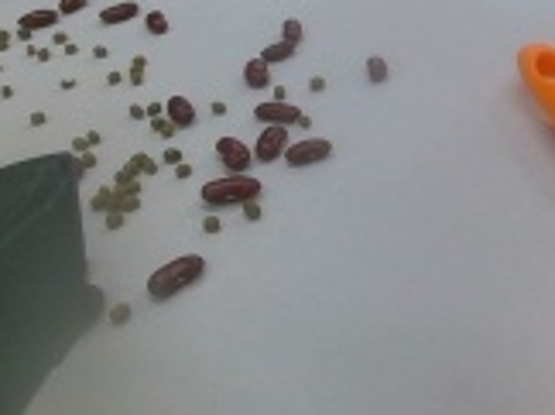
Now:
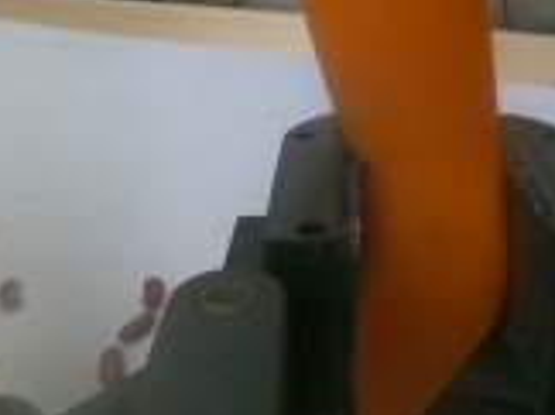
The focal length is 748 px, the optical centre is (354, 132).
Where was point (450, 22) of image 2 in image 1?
moved
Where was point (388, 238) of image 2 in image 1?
moved
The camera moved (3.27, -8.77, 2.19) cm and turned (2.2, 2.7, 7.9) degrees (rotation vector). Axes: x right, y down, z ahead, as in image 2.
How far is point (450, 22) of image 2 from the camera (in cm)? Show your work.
Match in image 1: it moved, so can't triangulate
Estimated depth ≈ 7.7 cm
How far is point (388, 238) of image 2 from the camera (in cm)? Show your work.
Match in image 1: it moved, so can't triangulate
Estimated depth ≈ 8.6 cm
